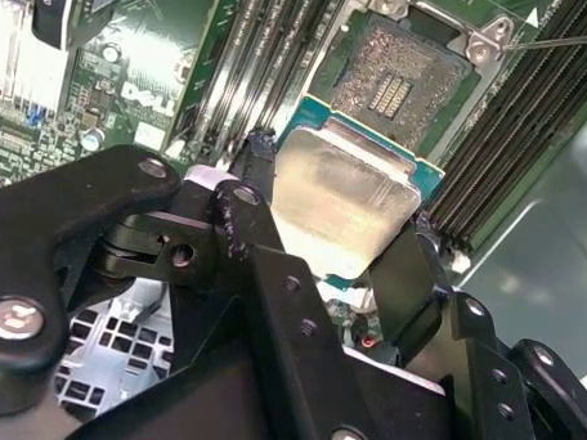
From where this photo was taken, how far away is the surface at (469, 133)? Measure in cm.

24.5 centimeters

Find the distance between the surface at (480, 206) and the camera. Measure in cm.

26.7 centimeters

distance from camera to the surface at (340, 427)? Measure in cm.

6.3 centimeters

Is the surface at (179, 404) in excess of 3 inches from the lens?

no

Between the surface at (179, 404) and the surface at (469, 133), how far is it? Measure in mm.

216 millimeters

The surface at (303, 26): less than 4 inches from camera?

no

